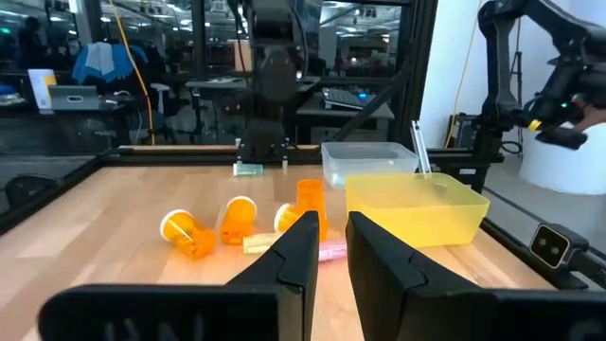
<question>Teleop here, how wide is the orange bottle at <192, 238> so I can set the jaws? Answer in centimeters. Format: JSON</question>
<answer>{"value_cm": 4.2}</answer>
<question>The yellow bin is how far from the camera? Answer in centimeters. Format: JSON</question>
<answer>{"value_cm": 40.5}</answer>
<question>how long the orange bottle at <192, 238> in real life
Answer in centimeters. Format: JSON</question>
<answer>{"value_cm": 7.9}</answer>
